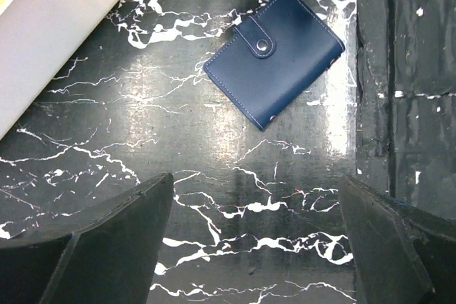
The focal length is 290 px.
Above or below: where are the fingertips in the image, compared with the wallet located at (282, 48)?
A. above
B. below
B
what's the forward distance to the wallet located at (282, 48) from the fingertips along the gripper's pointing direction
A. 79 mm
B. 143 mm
B
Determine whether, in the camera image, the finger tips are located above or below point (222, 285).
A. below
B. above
B
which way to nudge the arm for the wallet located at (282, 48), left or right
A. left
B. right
B
